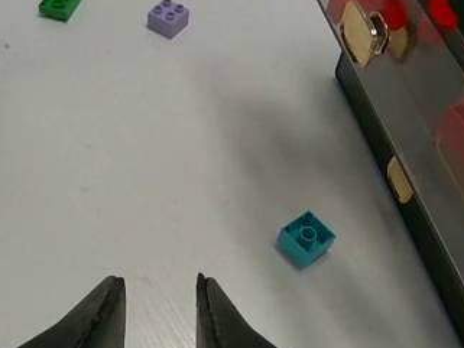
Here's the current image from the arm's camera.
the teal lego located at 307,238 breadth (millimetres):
40
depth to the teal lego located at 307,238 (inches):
18
